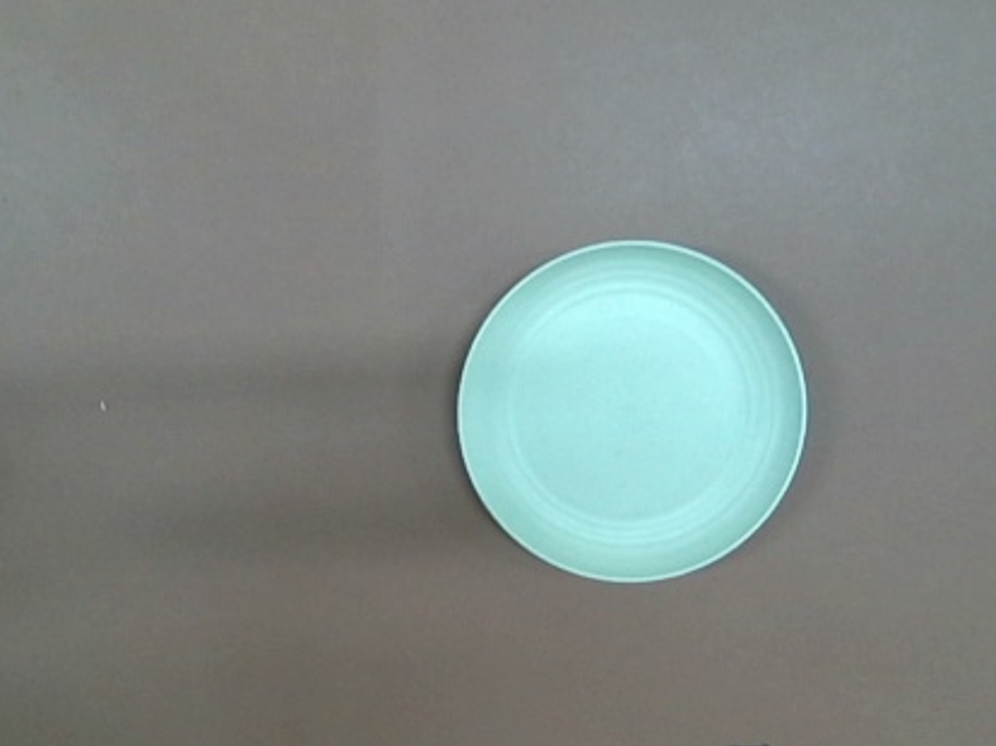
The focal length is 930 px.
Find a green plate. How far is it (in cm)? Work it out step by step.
Position in the image: (631, 400)
Edges: (510, 534), (754, 289)
Size in the image = √((754 − 510)² + (534 − 289)²) = 346 px
Physical size ≈ 22.5 cm
Depth = focal length × physical size / size in the image = 930 × 22.5 / 346 = 60.5 cm
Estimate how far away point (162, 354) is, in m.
0.641
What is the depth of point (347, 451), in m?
0.645
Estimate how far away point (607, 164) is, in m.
0.594
